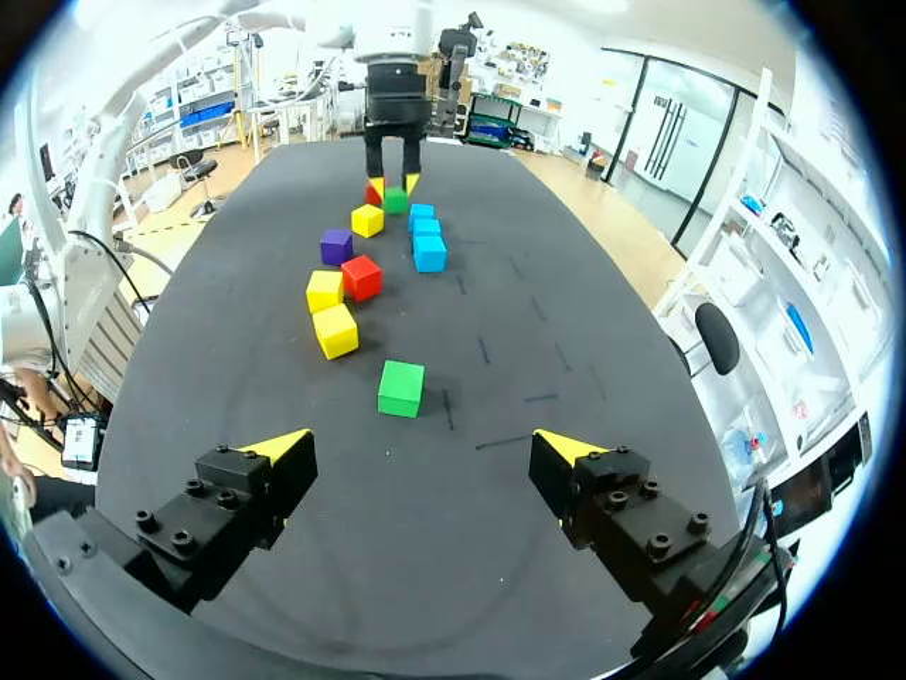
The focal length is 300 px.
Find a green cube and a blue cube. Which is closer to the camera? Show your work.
Green cube: pixel (401, 378), depth: about 21.1 cm
Blue cube: pixel (429, 247), depth: about 32.3 cm
Comparison: 21.1 < 32.3
Answer: green cube
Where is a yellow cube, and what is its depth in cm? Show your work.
Location: (334, 325)
Edge pixels: (328, 309), (345, 353)
Span in pixels = sqrt((345 - 328)^2 + (353 - 309)^2) = 47 px
Real span: about 3.9 cm
Distance from the camera = focal length * real span / span in pixels = 300 * 3.9 / 47 = 24.9 cm
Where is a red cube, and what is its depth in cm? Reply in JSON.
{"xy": [363, 276], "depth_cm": 27.7}
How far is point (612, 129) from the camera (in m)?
3.119
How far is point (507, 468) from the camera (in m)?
0.207
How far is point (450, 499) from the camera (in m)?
0.187
